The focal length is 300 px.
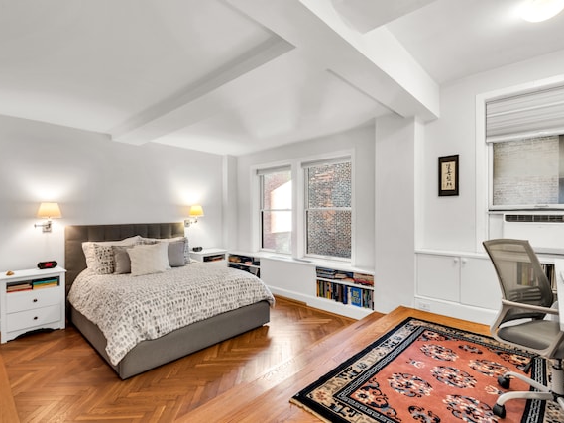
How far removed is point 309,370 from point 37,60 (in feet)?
10.1

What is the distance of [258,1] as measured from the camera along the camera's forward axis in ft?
4.67

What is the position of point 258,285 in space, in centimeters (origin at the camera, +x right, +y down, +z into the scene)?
(-27, 86, 344)

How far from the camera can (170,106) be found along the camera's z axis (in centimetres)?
304

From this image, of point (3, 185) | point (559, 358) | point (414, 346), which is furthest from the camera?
point (3, 185)

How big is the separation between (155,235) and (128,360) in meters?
2.42

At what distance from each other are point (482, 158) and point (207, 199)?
163 inches

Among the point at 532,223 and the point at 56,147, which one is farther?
the point at 56,147

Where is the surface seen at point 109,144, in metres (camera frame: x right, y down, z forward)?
(-2.42, -0.95, 4.20)

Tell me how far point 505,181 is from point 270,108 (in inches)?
97.4

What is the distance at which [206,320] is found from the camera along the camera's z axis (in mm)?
2929

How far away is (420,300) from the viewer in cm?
317

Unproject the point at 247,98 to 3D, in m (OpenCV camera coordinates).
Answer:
(-0.32, -1.04, 2.72)

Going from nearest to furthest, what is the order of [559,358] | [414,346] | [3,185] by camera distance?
[559,358] < [414,346] < [3,185]

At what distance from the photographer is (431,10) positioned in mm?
1892

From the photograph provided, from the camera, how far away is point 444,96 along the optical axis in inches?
122

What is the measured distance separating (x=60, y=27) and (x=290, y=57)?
1449mm

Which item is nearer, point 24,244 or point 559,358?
point 559,358

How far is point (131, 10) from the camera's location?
5.66ft

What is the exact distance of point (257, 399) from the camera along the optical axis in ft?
6.10

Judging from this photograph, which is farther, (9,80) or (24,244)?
(24,244)

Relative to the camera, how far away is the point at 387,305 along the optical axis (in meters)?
3.45

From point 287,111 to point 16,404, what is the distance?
11.1ft
